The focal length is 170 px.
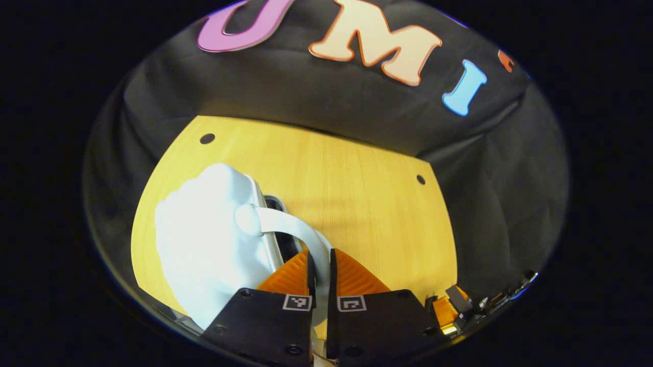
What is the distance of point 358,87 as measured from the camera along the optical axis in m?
0.37

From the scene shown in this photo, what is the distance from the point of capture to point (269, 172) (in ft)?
1.42

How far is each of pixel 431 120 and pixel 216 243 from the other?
0.65m

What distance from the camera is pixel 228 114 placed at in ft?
1.53

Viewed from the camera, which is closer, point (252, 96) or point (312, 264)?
point (312, 264)

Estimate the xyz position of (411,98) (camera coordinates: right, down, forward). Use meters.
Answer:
(0.253, -0.296, 0.370)

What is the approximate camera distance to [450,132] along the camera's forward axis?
1.547 ft

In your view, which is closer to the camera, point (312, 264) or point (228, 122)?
point (312, 264)

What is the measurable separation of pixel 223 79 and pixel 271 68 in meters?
0.16

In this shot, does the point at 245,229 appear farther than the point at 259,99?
No

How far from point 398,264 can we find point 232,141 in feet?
2.20

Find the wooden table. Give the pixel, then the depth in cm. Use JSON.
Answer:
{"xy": [367, 204], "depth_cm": 47.2}

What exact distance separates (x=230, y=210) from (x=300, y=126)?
1.564ft

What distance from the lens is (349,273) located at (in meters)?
0.10

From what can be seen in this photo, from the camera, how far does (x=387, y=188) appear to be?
52.7 centimetres

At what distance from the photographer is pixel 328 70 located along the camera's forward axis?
331 millimetres

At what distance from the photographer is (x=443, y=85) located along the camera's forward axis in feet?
0.98

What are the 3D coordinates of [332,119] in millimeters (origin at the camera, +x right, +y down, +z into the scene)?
(21, -239, 478)
